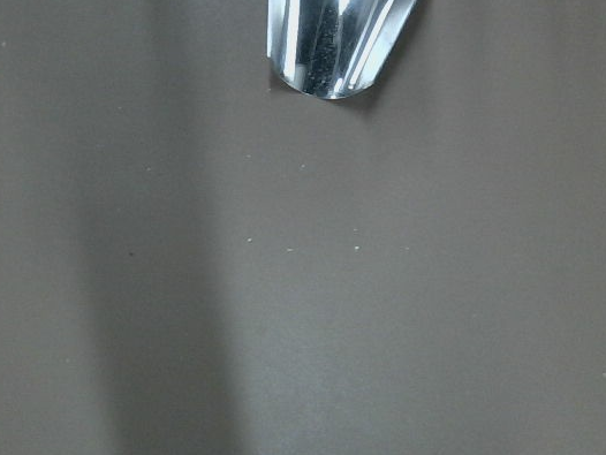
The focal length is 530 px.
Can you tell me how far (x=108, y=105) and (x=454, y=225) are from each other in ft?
0.788

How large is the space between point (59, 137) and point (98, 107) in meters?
0.033

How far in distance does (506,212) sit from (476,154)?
43 millimetres

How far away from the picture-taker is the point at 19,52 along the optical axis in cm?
33.7

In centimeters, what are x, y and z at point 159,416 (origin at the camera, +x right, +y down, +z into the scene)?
(-9.8, 12.9, 36.4)

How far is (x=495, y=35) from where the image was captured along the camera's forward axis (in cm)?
34.4

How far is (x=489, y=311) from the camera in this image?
36.2cm

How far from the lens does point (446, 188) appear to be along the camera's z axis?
0.353 metres

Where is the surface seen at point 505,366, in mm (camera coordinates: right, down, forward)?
(136, 94, 366)

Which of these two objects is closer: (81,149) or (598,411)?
(81,149)

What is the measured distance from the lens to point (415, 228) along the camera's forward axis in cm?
35.5

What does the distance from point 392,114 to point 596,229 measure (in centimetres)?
15.4

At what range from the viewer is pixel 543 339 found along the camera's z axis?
365mm

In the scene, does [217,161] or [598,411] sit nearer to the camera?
[217,161]

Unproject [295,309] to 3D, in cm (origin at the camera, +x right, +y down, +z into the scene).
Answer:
(-0.5, 5.5, 35.9)

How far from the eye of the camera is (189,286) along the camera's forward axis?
356 mm

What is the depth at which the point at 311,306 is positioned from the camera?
0.359 m

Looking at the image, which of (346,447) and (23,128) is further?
(346,447)

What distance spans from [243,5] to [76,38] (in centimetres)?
11.1

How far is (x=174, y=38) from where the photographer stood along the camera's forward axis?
339 millimetres
